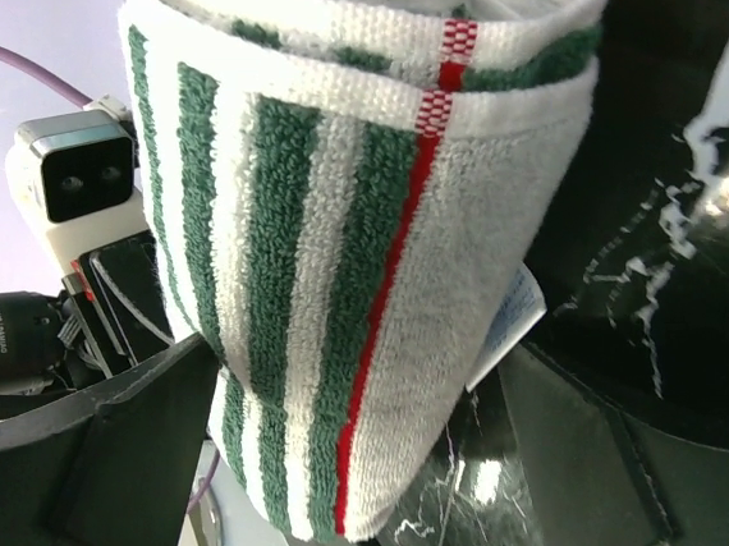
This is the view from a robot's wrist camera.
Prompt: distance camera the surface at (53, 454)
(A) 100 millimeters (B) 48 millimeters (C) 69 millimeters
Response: C

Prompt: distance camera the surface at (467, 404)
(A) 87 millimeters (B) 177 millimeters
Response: B

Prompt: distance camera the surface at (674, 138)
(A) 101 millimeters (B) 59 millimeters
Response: A

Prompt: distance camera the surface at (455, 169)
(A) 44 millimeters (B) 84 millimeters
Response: B

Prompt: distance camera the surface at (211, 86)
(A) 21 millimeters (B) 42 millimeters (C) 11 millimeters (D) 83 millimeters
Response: D

